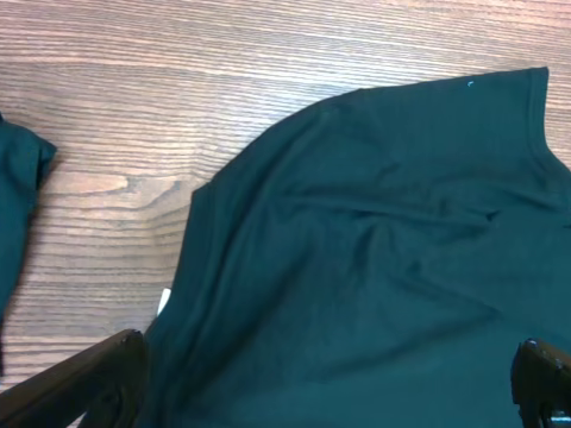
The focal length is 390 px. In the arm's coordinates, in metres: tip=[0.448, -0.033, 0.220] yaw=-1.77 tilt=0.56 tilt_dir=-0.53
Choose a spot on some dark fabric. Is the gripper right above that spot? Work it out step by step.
Dark fabric: pixel (0, 153)
Spot straight below the gripper: (276, 275)
Error right in the picture ≈ -0.171 m
Error up in the picture ≈ 0.079 m
Picture right, in the arm's axes = (cos(yaw), sin(yaw)) = (cos(-1.77), sin(-1.77)) = (-0.198, -0.980)
Picture up, in the arm's axes = (-sin(yaw), cos(yaw)) = (0.980, -0.198)
Move = error right × picture right + error up × picture up = -0.171 × (-0.198, -0.980) + 0.079 × (0.980, -0.198) = (0.111, 0.152) m
Goal = tip + move = (0.448, -0.033) + (0.111, 0.152) = (0.559, 0.119) m
Length of the move = √(0.111² + 0.152²) = 0.188 m
Lined up (within 0.02 m)? 0.188 ≥ 0.02, so no
